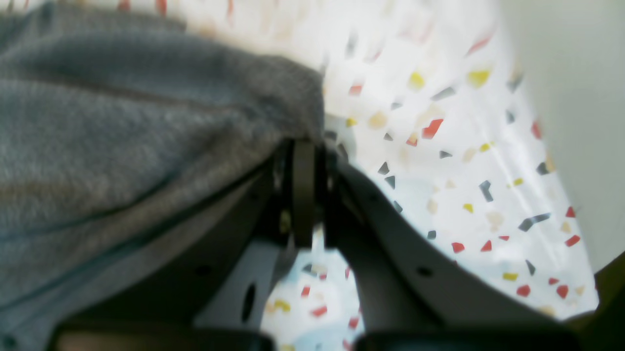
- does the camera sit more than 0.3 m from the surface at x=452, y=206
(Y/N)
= N
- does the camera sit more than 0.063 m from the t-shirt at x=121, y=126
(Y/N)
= Y
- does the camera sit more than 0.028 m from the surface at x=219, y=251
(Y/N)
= Y
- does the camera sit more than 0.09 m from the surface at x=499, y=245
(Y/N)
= Y
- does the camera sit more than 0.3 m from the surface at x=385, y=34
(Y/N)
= N
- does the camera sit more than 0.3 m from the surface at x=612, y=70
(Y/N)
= N
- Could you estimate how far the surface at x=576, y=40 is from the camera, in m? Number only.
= 0.169
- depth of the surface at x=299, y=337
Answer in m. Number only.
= 0.197
